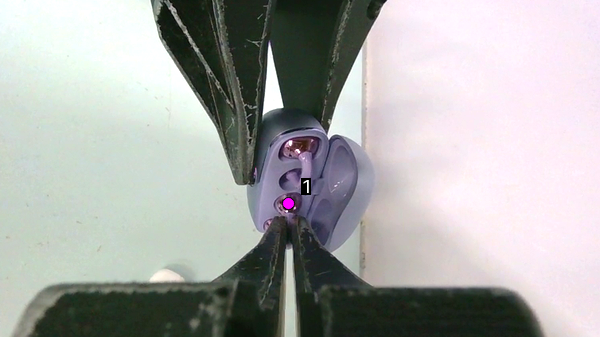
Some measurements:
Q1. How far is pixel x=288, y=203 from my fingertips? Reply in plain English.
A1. The gap is 1.2 cm.

